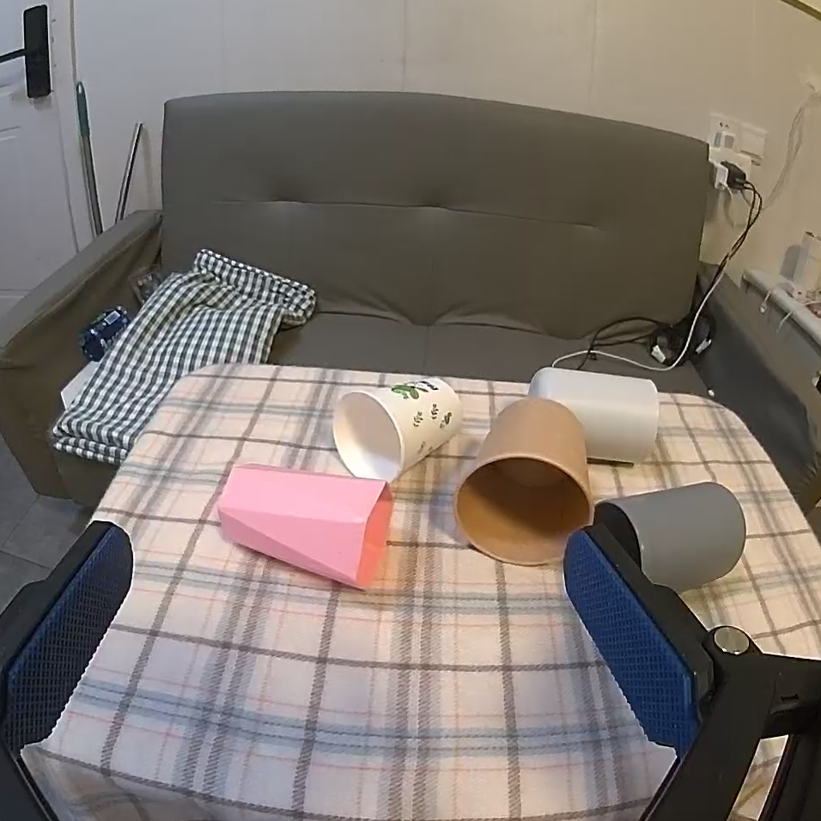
Operator: Would pushing the brown cup at <526, 493> to the right, as seen from the camera, move it toward the white cup at <387, 431>?
(1) no (2) yes
Robot: 1
Operator: Wiping the photo from its right edge toward its left edge, which gets reached sooner, the brown cup at <526, 493> or the white cup at <387, 431>?
(1) the white cup (2) the brown cup
Robot: 2
